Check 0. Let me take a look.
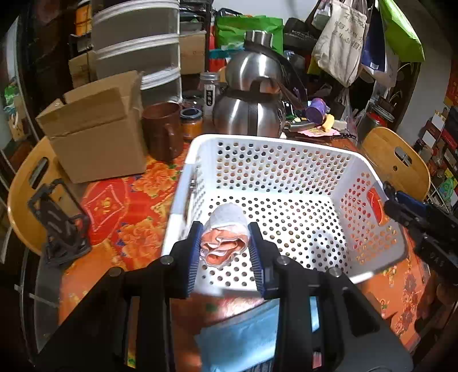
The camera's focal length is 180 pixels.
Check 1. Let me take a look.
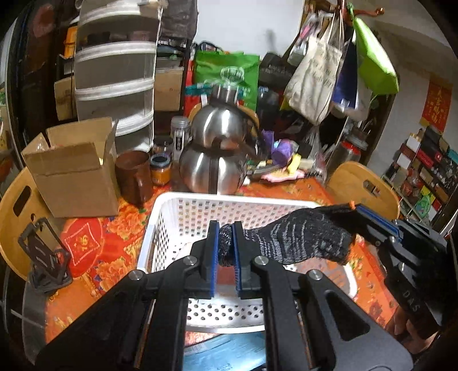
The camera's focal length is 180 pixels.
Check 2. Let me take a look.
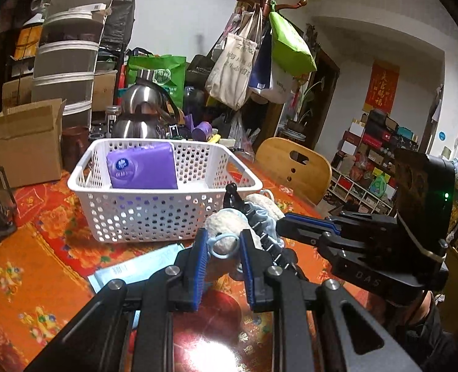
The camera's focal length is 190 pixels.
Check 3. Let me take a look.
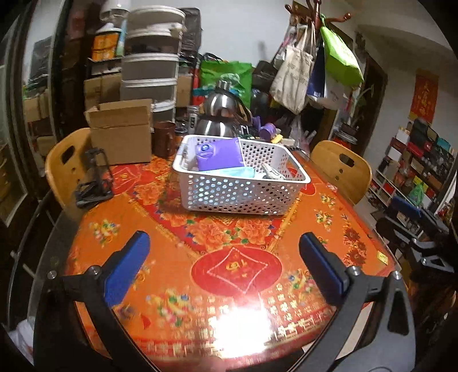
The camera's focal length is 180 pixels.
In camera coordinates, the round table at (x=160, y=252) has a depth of 31.5 centimeters.
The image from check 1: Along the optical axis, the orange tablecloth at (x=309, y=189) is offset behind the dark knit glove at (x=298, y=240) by 46.2 centimeters.
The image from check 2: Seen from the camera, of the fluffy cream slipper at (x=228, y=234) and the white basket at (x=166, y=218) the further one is the white basket.
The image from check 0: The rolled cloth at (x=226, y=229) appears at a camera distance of 10.7 centimeters.
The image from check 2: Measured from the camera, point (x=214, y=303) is 23.9 centimeters away.
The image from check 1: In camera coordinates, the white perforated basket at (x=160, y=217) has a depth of 26.3 centimeters.
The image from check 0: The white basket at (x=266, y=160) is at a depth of 28.2 centimeters.
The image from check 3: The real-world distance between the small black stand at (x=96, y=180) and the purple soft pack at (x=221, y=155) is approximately 35.1 centimeters.
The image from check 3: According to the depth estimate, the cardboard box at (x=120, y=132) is 47.2 centimeters from the camera.
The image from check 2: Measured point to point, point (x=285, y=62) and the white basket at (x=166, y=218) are 90.5 centimeters apart.
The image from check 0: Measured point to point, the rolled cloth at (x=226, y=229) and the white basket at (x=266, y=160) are 19.8 centimeters apart.
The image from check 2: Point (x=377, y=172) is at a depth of 212.5 centimeters.
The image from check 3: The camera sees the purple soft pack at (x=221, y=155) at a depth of 44.9 centimeters.
